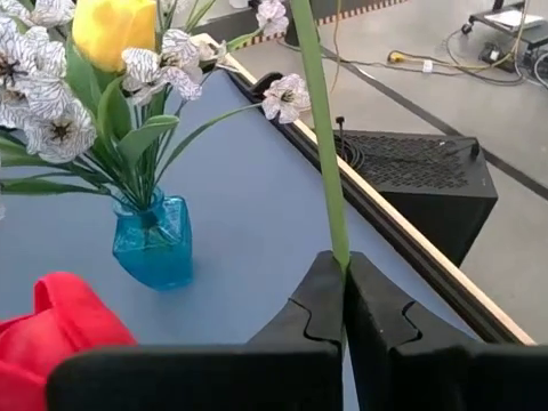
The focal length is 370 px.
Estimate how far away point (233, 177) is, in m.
0.535
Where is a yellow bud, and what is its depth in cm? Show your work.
Pixel: (113, 27)
Edges: (72, 35), (154, 35)
Span in pixels = 154 − 72 = 82 px
Physical span ≈ 3.8 cm
Depth = focal length × physical span ÷ span in pixels = 370 × 3.8 ÷ 82 = 17.1 cm
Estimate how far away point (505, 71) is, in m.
2.463
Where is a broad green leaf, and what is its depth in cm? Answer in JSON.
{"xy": [159, 125], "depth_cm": 22.5}
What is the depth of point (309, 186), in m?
0.523
